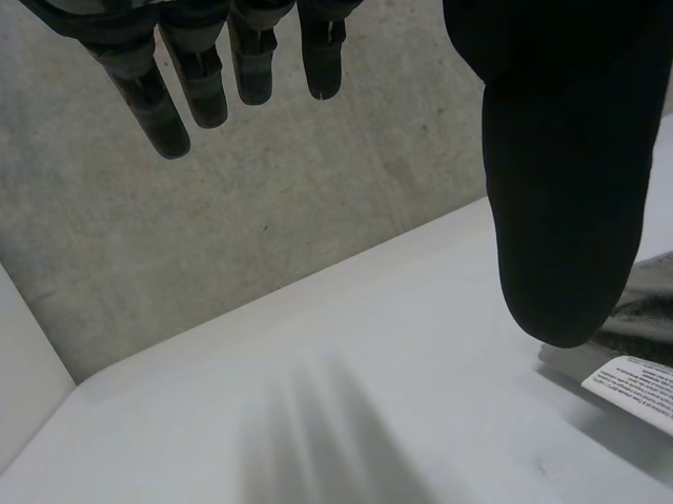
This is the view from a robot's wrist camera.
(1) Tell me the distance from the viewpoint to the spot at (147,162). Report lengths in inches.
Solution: 23.9in
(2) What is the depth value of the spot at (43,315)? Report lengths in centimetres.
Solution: 60.4cm
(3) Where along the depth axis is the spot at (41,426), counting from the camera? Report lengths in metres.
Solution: 0.500m
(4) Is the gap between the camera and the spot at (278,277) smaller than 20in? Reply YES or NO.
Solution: NO
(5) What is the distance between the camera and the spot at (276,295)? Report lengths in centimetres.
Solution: 65.0cm
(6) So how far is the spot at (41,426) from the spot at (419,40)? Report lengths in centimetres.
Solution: 76.7cm
